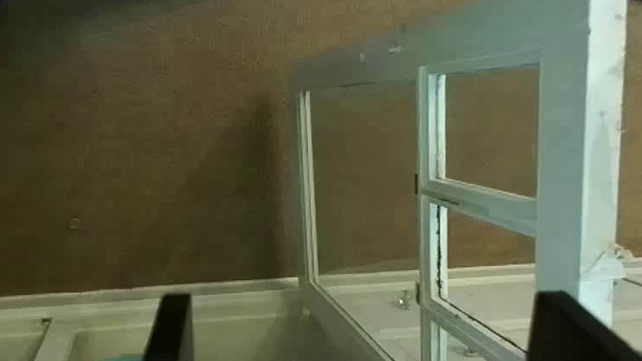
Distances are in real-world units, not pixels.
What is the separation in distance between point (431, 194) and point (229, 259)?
30.33 inches

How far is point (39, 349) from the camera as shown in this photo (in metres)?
1.116

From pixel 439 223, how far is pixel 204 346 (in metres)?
0.751

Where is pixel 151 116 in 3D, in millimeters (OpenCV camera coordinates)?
(-343, -129, 1256)

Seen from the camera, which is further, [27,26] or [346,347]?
[27,26]

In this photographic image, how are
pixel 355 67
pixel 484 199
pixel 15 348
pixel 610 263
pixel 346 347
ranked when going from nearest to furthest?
pixel 610 263 → pixel 484 199 → pixel 355 67 → pixel 346 347 → pixel 15 348

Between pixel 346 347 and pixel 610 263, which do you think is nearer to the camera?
pixel 610 263

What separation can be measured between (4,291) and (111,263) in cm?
22.7

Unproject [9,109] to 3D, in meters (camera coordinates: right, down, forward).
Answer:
(-0.611, -0.141, 1.194)

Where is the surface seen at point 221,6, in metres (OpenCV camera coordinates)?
(-0.199, -0.342, 1.261)

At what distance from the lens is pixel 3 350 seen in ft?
3.790

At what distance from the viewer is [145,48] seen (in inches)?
48.68

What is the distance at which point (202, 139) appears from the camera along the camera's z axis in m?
1.285

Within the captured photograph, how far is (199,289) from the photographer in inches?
51.50

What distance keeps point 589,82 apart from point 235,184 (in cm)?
96.3

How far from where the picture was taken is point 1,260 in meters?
1.223

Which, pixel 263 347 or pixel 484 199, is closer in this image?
pixel 484 199

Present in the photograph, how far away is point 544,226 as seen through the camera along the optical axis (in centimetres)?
46.1

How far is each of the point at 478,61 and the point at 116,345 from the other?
95.2 centimetres

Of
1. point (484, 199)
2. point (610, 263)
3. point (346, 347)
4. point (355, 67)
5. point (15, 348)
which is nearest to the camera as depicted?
point (610, 263)

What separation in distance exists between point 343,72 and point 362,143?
39.2 centimetres

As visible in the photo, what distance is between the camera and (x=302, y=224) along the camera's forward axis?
1140 millimetres

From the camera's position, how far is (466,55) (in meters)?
0.561
